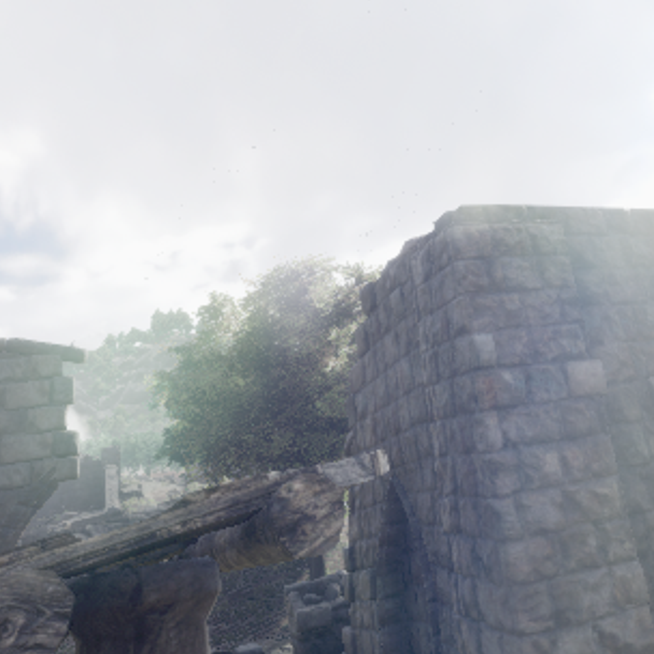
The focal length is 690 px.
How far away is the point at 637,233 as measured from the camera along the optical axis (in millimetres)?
7710

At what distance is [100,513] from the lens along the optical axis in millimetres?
44960

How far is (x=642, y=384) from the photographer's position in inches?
282

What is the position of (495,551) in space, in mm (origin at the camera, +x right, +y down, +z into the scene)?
(1505, 1900, 6213)

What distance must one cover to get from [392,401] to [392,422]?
0.30 m

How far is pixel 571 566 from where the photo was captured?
6.13 metres

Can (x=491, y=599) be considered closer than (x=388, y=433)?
Yes

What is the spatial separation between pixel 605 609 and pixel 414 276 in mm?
3657

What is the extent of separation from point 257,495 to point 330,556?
24889mm

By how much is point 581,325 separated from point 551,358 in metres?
0.51

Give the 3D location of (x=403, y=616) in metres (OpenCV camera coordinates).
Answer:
(1.15, 3.94, 10.31)

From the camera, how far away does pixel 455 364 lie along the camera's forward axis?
676 cm

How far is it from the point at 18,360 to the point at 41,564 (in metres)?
10.6

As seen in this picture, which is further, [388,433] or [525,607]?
[388,433]

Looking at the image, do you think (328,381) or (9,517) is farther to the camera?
(328,381)

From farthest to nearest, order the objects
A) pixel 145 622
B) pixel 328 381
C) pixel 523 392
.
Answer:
pixel 328 381 → pixel 523 392 → pixel 145 622

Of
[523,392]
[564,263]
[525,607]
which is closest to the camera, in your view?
[525,607]

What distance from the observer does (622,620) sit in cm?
612

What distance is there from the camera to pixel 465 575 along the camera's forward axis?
6813 mm

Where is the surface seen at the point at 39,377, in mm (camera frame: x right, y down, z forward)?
(-4683, 721, 12358)

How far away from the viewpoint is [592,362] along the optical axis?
660 cm

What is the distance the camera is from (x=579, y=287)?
727 centimetres

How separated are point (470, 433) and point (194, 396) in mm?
14216
